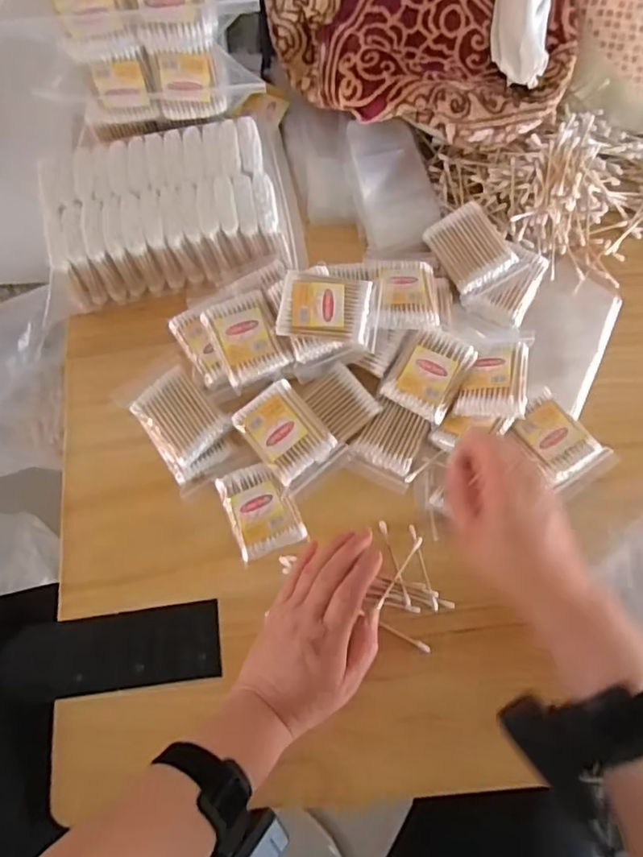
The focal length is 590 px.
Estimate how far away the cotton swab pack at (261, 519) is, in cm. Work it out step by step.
Opposite edges: (245, 467), (278, 551)
Physical size ≈ 7.8 cm
Size in pixels = √((278 − 245)² + (551 − 467)²) = 90 px
Depth = focal length × physical size ÷ size in pixels = 590 × 7.8 ÷ 90 = 51.1 cm
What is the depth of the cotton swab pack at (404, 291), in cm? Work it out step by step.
Opposite edges: (372, 279), (436, 279)
Physical size ≈ 5.7 cm
Size in pixels = 436 − 372 = 64 px
Depth = focal length × physical size ÷ size in pixels = 590 × 5.7 ÷ 64 = 52.5 cm
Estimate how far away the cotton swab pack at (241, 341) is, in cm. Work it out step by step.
Opposite edges: (227, 299), (265, 381)
Physical size ≈ 7.8 cm
Size in pixels = √((265 − 227)² + (381 − 299)²) = 90 px
Depth = focal length × physical size ÷ size in pixels = 590 × 7.8 ÷ 90 = 51.1 cm
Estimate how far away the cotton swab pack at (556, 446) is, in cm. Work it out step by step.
Opposite edges: (527, 403), (598, 470)
Physical size ≈ 8.5 cm
Size in pixels = √((598 − 527)² + (470 − 403)²) = 98 px
Depth = focal length × physical size ÷ size in pixels = 590 × 8.5 ÷ 98 = 51.2 cm
